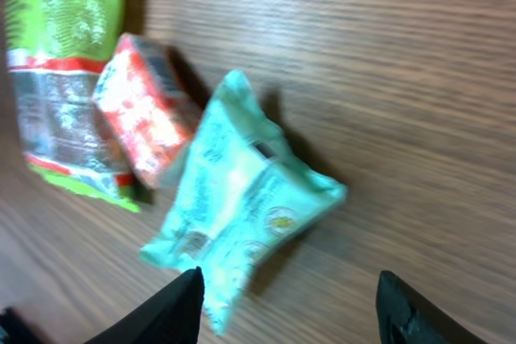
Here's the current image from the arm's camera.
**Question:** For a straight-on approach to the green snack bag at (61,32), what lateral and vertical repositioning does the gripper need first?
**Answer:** 0.146 metres to the left / 0.070 metres up

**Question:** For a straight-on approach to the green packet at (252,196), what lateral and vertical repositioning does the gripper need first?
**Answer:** 0.015 metres to the left / 0.009 metres up

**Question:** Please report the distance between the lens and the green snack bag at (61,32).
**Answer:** 0.196 metres

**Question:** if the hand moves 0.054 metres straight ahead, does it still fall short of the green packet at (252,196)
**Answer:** No

